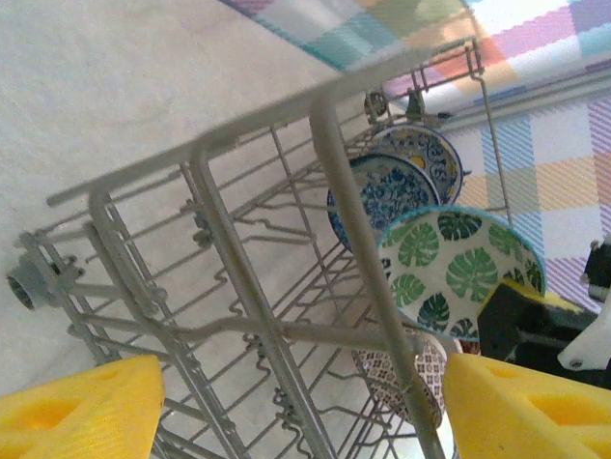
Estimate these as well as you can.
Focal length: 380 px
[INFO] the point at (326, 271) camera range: 44 cm.
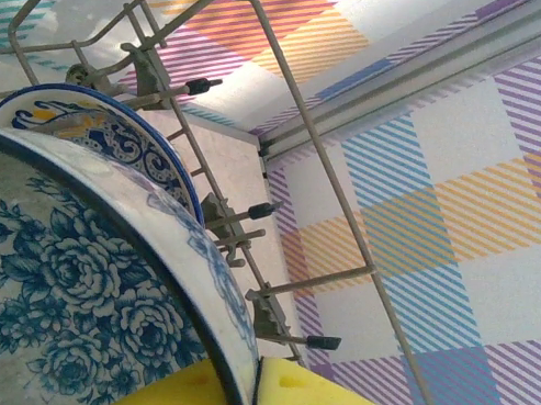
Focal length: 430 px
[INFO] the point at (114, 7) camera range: 29 cm.
